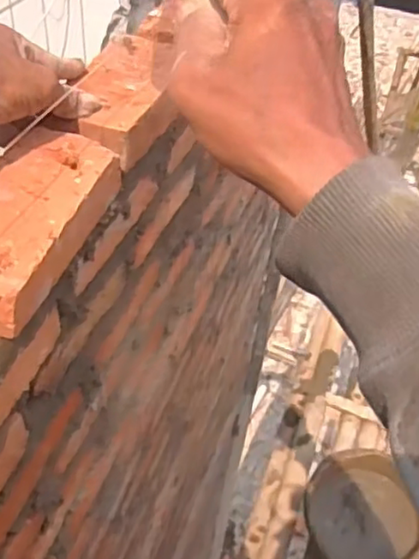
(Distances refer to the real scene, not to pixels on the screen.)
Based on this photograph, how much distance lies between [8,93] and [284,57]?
206mm

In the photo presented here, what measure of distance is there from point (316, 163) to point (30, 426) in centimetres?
31.7

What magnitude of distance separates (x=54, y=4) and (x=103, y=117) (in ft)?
7.395

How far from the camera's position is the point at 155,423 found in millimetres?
882

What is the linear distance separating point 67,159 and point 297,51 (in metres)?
0.226

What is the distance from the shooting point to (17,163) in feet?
1.426

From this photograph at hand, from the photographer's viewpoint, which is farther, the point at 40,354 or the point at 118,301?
the point at 118,301

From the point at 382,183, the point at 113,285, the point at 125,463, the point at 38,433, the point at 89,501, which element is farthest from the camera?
the point at 125,463

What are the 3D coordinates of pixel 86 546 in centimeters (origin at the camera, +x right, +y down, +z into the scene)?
(-13.4, 28.5, 72.9)

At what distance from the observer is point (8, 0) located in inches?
95.25

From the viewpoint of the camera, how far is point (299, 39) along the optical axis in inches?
10.46

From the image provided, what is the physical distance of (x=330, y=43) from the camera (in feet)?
0.926

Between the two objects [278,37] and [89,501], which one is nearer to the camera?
[278,37]

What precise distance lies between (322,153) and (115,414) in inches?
19.23

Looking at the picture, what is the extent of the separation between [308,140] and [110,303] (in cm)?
33.1

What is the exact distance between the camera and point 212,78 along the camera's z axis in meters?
0.270

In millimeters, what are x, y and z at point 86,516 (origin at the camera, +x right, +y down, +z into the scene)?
(-128, 241, 692)

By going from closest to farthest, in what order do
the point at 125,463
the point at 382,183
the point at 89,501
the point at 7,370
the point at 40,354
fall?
the point at 382,183 < the point at 7,370 < the point at 40,354 < the point at 89,501 < the point at 125,463

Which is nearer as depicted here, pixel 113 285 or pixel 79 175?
pixel 79 175

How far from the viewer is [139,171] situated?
52.9 centimetres

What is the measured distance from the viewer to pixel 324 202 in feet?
0.841

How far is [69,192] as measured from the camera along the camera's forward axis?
424mm

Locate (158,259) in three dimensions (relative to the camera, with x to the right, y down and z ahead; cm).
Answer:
(-5.2, -2.1, 66.3)
